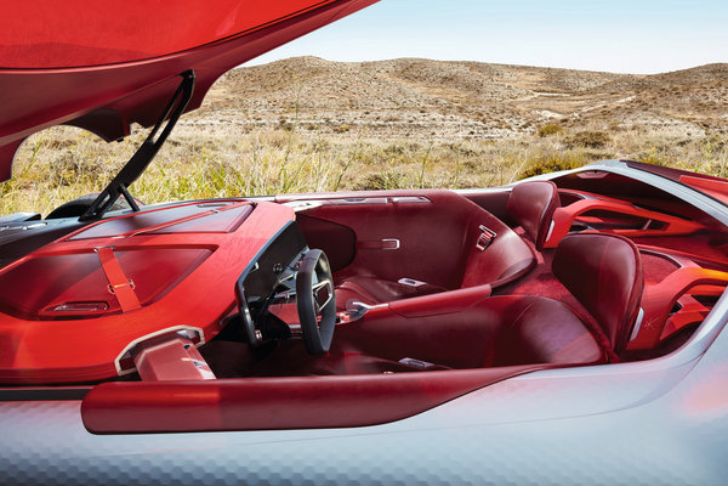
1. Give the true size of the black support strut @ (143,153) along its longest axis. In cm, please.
62.9 cm end to end.
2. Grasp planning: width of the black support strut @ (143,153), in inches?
Looks like 2.3 in.
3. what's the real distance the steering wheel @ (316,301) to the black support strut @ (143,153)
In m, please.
I get 0.810 m.
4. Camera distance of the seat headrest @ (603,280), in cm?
Roughly 232.1 cm from the viewpoint.
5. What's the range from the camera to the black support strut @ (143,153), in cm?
It's about 261.3 cm away.
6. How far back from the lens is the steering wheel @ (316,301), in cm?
It's roughly 246.3 cm from the lens.
